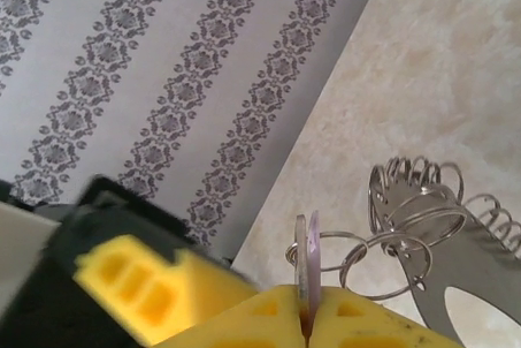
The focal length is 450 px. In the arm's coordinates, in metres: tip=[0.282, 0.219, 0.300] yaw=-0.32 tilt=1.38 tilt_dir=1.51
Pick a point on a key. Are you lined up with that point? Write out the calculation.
Key: at (305, 256)
Spot straight below the gripper: below the image
Offset right in the image ≈ 0.013 m
Offset up in the image ≈ 0.002 m
Image right, in the arm's axes = (cos(yaw), sin(yaw)) = (cos(-0.32), sin(-0.32)) = (0.949, -0.315)
Image up, in the arm's axes = (-sin(yaw), cos(yaw)) = (0.315, 0.949)
Move = offset right · image right + offset up · image up = 0.013 · (0.949, -0.315) + 0.002 · (0.315, 0.949) = (0.013, -0.002) m
Goal = tip + move = (0.282, 0.219) + (0.013, -0.002) = (0.295, 0.217) m
Distance to move = √(0.013² + (-0.002)²) = 0.013 m
Lined up (within 0.02 m)? 0.013 < 0.02, so yes
